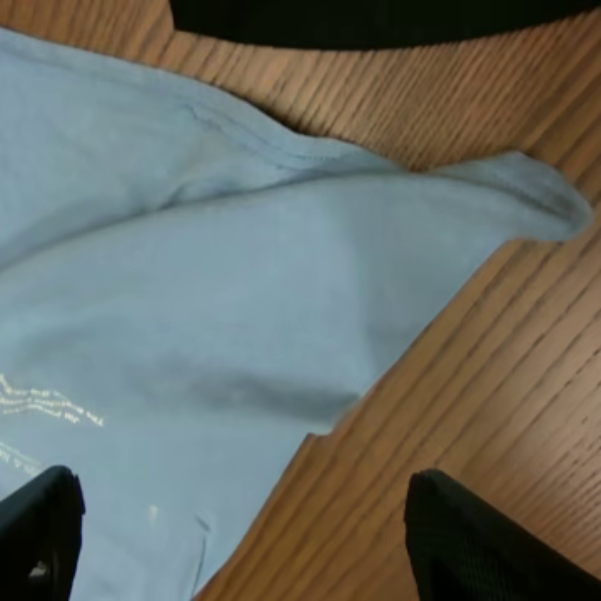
How much should the hand move in the plane normal to the approach direction to point right at the black garment at column 398, row 30? Round it. 6 cm right, then 8 cm up
Would you say the cloth at column 85, row 276 is less than 40 cm from the gripper's fingertips? (Y/N) Y
By how much should the gripper move forward to bring its tips level with the black garment at column 398, row 30? Round it. 16 cm
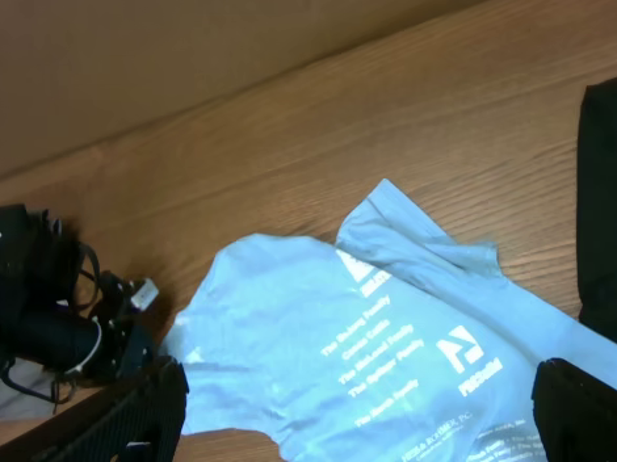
Would you say the blue cloth at column 349, row 356 is less than 99 cm from the gripper's fingertips? (Y/N) Y
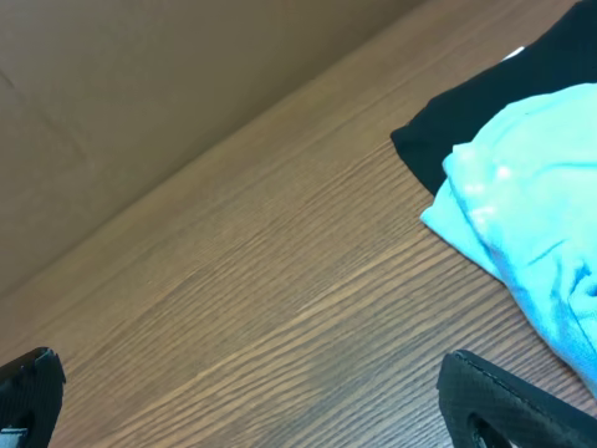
Would you say the blue cloth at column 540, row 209 is less than 50 cm from the gripper's fingertips? (Y/N) Y
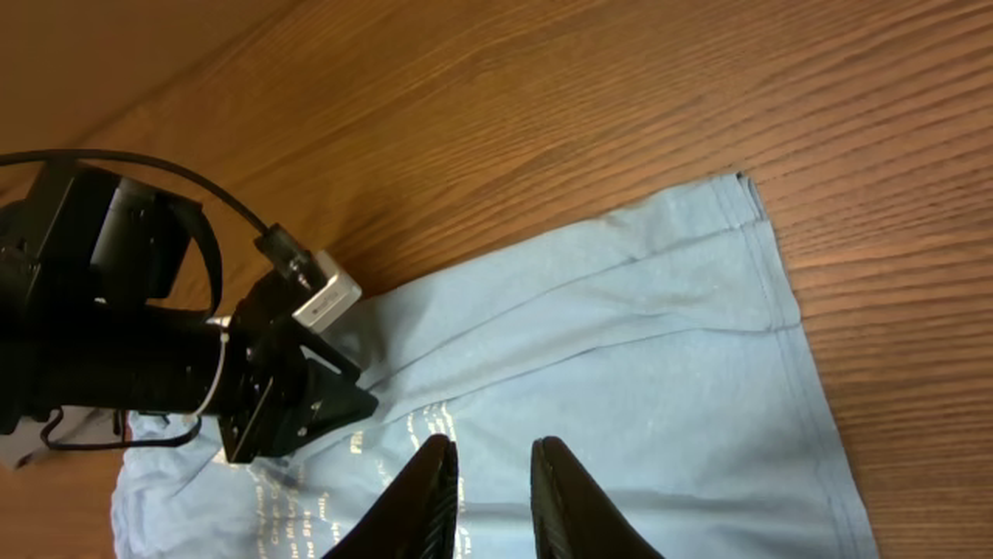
Would you say the cloth at column 608, row 336 is less than 50 cm from the gripper's fingertips? (Y/N) Y
